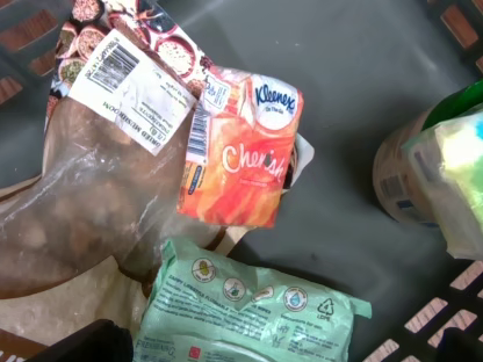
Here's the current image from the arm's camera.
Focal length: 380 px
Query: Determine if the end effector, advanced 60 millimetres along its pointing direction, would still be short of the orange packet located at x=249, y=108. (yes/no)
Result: yes
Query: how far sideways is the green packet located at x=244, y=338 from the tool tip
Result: 18 millimetres to the left
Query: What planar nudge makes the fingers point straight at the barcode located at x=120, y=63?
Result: 71 millimetres to the left, 57 millimetres up
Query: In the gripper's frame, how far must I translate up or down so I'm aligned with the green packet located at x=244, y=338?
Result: 73 millimetres down
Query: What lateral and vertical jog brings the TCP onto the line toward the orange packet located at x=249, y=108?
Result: 14 millimetres to the left, 37 millimetres up
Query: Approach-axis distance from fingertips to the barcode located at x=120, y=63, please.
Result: 110 millimetres
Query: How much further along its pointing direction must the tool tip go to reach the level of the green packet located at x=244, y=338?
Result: 75 millimetres
